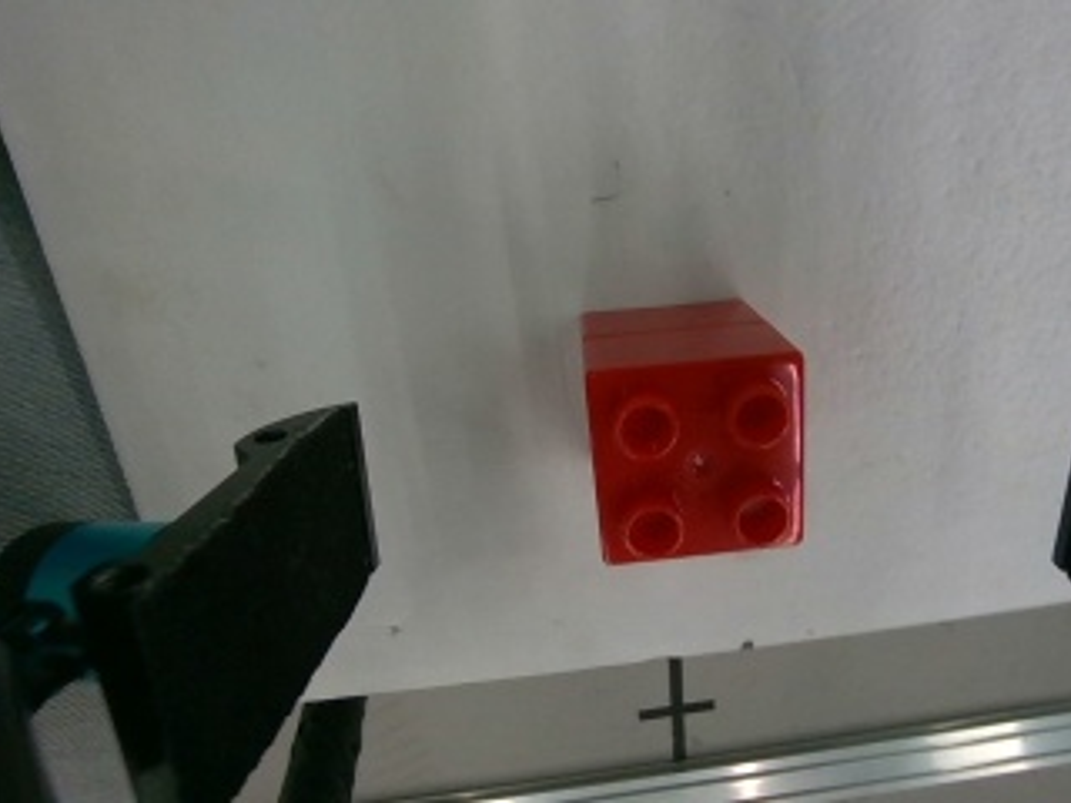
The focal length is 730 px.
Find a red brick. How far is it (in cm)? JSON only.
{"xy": [694, 433], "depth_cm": 10.4}
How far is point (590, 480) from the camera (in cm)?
14.6
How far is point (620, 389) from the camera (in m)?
0.100
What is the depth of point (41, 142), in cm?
11.7
